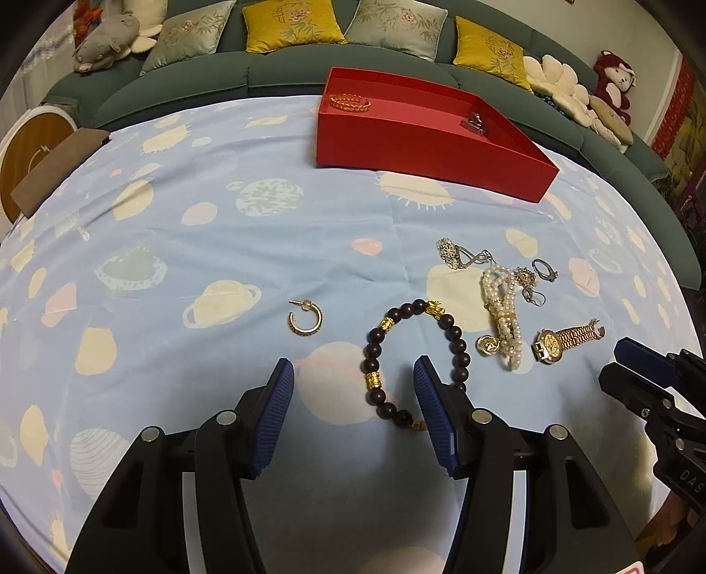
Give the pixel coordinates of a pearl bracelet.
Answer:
(503, 309)

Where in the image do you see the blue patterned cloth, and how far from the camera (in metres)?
[221, 247], 0.158 metres

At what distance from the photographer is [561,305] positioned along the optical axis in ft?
0.55

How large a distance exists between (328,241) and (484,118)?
352mm

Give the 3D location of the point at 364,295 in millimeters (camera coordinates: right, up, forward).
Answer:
(6, 1, 151)

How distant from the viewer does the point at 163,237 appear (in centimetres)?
15.9

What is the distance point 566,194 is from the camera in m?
0.28

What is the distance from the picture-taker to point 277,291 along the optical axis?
146 millimetres

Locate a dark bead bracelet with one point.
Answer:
(372,351)

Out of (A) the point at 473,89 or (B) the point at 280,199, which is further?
(A) the point at 473,89

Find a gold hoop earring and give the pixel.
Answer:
[305, 332]

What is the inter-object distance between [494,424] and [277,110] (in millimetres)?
383

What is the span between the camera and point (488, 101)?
703mm

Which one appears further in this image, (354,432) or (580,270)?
(580,270)

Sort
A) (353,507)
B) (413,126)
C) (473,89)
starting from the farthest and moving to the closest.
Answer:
(473,89)
(413,126)
(353,507)

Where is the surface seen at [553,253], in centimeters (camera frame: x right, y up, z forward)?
(17.9, 3.9, 19.7)

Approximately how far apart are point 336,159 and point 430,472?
22.7 cm

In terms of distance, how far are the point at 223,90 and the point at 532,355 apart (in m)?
1.00

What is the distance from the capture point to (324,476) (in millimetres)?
99

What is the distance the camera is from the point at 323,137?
189 mm

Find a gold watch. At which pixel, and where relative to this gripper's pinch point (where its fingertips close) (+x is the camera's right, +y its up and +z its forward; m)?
[550,345], offset (0.127, 0.003, 0.013)

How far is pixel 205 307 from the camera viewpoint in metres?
0.14
